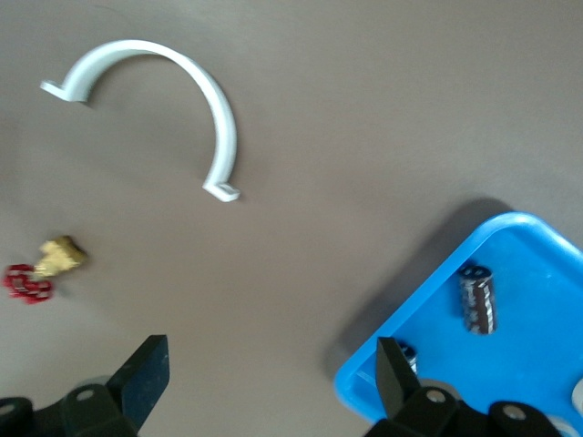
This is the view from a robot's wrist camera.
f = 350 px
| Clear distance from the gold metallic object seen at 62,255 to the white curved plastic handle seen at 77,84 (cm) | 14.2 cm |
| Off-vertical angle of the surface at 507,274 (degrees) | 90° |
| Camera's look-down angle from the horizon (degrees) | 72° |
